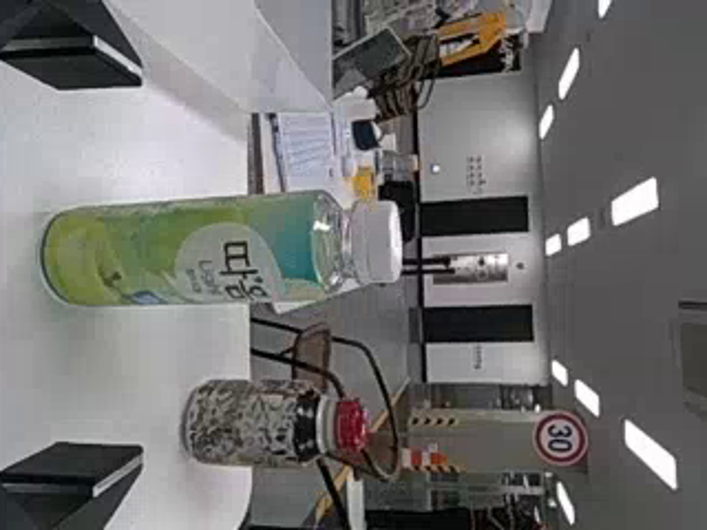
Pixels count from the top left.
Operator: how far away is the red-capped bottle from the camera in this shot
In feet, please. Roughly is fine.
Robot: 1
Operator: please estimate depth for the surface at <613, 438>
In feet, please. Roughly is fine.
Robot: 17
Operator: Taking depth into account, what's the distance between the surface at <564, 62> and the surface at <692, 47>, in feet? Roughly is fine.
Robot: 13
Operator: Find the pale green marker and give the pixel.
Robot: not found
